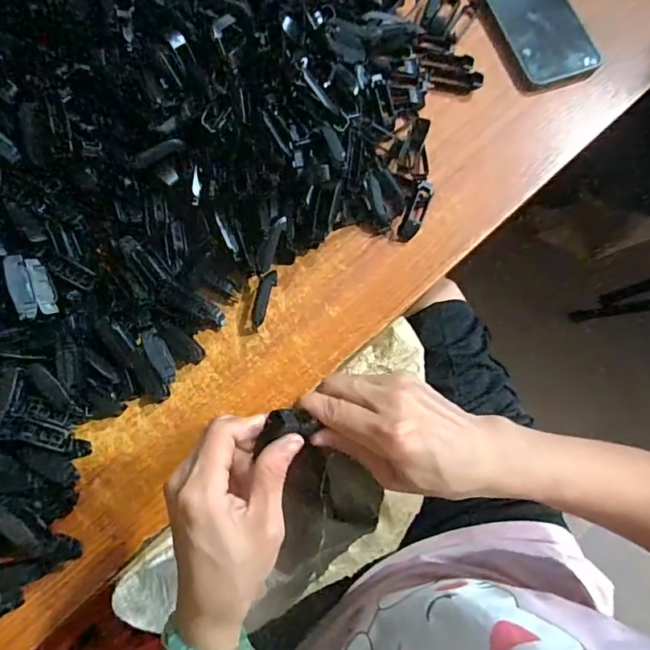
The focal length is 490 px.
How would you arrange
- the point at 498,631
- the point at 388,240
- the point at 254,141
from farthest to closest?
the point at 388,240 > the point at 254,141 > the point at 498,631

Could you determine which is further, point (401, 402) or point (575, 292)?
point (575, 292)

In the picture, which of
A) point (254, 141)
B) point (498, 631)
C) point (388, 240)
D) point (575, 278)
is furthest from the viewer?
point (575, 278)

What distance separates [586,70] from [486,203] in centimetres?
17.2

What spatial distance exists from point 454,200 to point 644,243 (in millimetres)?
579

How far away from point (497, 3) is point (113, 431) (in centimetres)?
56.4

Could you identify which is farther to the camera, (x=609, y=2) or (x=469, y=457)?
(x=609, y=2)

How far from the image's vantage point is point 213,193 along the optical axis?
0.411 meters

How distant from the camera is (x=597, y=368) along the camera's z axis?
1.094 meters

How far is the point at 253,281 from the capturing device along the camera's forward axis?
1.403ft

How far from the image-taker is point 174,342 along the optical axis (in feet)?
1.365

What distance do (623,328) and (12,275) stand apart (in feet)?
3.391

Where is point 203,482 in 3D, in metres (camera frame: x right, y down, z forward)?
(-0.064, 0.082, 0.257)

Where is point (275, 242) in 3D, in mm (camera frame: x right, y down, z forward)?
(-44, -72, 421)

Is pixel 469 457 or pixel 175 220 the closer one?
pixel 469 457

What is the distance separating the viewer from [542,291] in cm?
111.5

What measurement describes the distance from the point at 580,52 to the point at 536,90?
0.171ft

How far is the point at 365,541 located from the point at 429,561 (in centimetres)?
8.5

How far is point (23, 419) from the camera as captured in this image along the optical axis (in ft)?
1.210

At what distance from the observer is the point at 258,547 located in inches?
10.25

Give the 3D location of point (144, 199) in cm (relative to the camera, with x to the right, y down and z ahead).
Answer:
(-15.6, -10.9, 40.8)

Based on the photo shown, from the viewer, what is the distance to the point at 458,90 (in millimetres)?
487

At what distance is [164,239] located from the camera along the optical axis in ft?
1.368
